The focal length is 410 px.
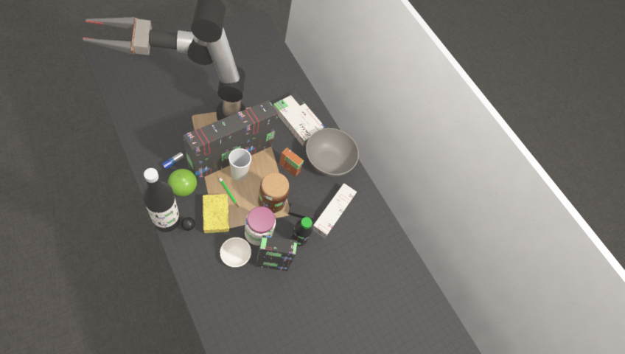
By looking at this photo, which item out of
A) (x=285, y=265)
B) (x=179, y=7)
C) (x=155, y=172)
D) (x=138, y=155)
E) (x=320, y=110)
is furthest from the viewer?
(x=179, y=7)

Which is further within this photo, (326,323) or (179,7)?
(179,7)

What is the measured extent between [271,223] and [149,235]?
2.966ft

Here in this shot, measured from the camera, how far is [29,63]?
2.112 m

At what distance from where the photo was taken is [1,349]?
5.058ft

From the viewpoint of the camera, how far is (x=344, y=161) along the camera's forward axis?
1.432m

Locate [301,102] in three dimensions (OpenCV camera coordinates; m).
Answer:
(-0.038, -0.265, 1.484)

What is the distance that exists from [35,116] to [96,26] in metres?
0.644

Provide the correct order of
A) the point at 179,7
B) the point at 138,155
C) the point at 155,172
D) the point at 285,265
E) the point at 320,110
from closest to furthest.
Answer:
1. the point at 155,172
2. the point at 285,265
3. the point at 138,155
4. the point at 320,110
5. the point at 179,7

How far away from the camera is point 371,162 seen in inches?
65.67

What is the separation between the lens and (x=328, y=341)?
1.165 metres

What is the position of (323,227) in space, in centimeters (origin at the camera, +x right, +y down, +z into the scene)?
(3.5, 15.6, 127.9)

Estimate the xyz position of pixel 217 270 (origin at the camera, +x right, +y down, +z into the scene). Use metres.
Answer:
(-0.276, 0.269, 1.199)

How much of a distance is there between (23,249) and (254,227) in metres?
1.181

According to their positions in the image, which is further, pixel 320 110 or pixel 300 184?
pixel 320 110

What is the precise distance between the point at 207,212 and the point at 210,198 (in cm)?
4.9

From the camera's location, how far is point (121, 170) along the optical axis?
1943 mm

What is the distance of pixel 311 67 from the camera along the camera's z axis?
1.834 metres

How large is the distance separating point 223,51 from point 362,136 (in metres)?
0.707

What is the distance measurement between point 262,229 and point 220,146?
0.278 meters

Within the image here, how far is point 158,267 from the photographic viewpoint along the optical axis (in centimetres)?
177.6

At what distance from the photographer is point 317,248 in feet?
4.214
